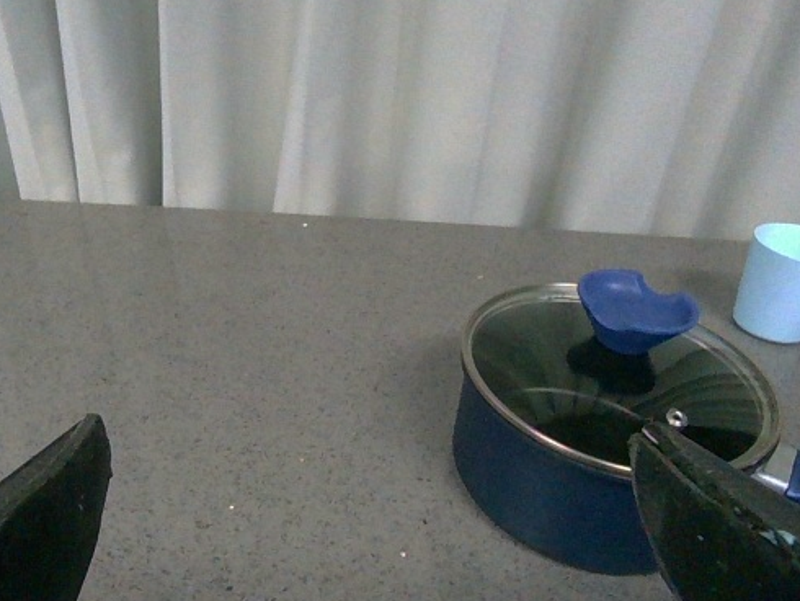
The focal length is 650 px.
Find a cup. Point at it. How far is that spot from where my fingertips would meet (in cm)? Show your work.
Where the fingertips would meet: pixel (361, 442), depth ≈ 10.2 cm
Cup: pixel (782, 294), depth ≈ 52.7 cm
Ahead = object depth - fingertip depth = 52.7 - 10.2 = 42.5 cm
Right of the fingertips ≈ 38.2 cm
Down from the fingertips ≈ -3.0 cm
Straight-line distance = √(ahead² + right² + down²) = √(42.5² + 38.2² + (-3.0)²) = 57.2 cm
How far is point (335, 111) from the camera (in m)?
0.68
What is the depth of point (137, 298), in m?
0.59
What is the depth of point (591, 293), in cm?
36.2
